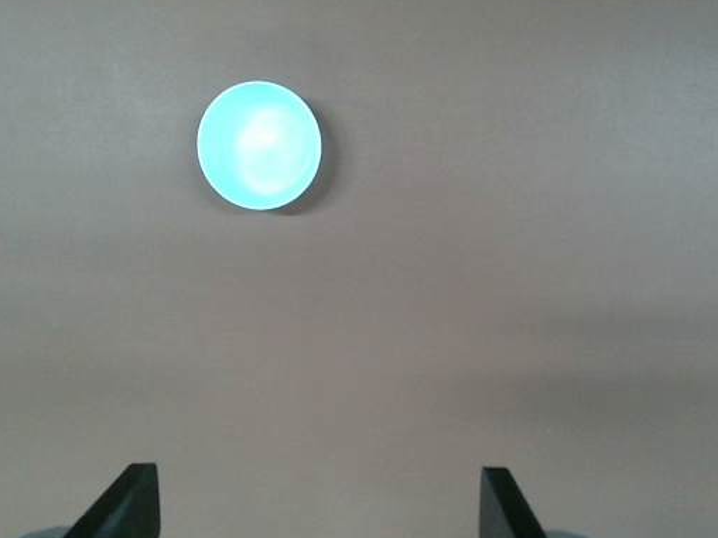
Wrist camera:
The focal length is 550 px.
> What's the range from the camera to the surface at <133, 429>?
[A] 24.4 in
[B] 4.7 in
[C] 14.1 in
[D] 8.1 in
A
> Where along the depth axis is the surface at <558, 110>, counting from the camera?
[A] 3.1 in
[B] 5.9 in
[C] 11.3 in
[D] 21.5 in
D
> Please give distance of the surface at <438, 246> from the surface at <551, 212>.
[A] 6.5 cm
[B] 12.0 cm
B
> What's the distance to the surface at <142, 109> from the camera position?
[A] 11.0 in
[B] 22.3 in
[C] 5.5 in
B
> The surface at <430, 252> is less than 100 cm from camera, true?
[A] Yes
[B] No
A
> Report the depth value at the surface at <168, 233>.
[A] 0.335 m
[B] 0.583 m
B
